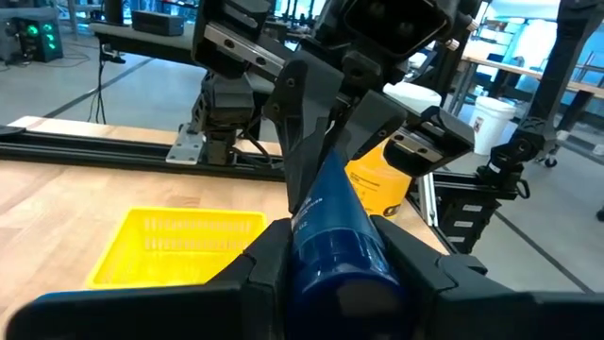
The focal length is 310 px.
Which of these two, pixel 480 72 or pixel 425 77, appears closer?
pixel 425 77

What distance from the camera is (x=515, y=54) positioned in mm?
3498

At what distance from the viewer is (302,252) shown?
7.6cm

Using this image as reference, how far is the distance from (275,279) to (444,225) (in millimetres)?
668

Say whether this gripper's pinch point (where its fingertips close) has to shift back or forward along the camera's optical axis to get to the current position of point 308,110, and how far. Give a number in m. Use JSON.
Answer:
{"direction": "forward", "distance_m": 0.051}

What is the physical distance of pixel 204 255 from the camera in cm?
36.4

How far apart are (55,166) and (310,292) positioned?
0.561 metres

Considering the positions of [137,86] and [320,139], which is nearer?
[320,139]

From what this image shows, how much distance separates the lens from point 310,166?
0.152 m

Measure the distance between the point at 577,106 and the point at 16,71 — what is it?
5.882 meters

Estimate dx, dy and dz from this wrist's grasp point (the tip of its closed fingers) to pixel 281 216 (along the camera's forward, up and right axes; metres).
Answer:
(0.354, -0.047, -0.045)

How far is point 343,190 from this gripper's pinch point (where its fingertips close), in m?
0.014

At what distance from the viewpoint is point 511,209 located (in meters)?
2.486

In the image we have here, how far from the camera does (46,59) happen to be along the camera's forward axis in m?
3.752

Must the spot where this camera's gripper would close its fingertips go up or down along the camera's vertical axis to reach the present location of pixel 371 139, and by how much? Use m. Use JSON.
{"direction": "up", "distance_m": 0.039}

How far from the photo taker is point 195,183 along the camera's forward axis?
501 millimetres

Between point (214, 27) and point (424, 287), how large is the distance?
0.549 feet

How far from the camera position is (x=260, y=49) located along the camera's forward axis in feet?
0.588

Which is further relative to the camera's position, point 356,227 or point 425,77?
point 425,77

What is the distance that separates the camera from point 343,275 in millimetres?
64

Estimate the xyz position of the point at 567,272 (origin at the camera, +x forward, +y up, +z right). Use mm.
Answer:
(1855, -610, 1615)

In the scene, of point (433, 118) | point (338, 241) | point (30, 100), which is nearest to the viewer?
point (338, 241)

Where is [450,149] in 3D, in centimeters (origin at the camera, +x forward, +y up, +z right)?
(20.3, 1.6, 9.8)

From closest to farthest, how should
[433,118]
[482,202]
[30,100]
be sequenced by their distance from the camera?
[433,118], [482,202], [30,100]

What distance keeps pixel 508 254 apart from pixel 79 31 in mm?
5901

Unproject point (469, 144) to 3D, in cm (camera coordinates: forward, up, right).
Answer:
(19.1, 1.8, 10.4)

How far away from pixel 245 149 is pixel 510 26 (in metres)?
4.110
